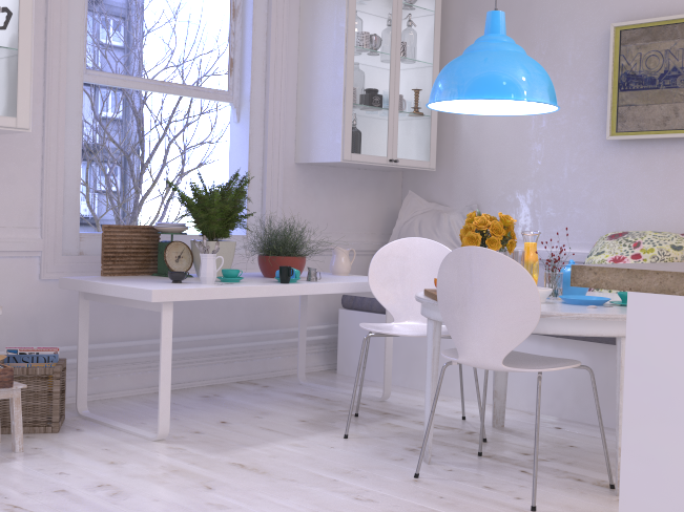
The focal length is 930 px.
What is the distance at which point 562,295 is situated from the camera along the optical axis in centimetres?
377

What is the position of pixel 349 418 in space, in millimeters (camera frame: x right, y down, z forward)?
(32, 680, 3920)

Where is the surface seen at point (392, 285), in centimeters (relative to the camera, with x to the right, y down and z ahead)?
(24, 14, 432)

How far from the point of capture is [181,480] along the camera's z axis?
3255 millimetres

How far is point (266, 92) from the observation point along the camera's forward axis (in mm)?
5332

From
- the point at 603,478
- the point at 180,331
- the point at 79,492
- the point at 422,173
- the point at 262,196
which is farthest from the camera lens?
the point at 422,173

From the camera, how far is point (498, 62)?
369 cm

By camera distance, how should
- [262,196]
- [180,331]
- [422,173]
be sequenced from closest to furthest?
[180,331], [262,196], [422,173]

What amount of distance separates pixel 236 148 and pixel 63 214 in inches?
46.6

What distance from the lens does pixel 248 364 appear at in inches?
209

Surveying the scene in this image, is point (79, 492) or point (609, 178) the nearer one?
point (79, 492)

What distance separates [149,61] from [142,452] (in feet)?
7.31

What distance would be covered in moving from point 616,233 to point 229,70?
2318 millimetres

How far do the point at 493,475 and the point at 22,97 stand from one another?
2.42 meters

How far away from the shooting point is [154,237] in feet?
14.7

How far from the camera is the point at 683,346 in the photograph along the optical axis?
173 cm

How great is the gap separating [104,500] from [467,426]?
69.8 inches

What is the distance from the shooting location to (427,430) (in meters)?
3.34

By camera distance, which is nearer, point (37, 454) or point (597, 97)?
point (37, 454)

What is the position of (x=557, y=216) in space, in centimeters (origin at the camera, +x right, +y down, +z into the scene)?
(124, -23, 529)

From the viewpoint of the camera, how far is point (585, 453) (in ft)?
12.3

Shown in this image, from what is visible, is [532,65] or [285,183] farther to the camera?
[285,183]

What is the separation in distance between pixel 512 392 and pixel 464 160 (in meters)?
1.72
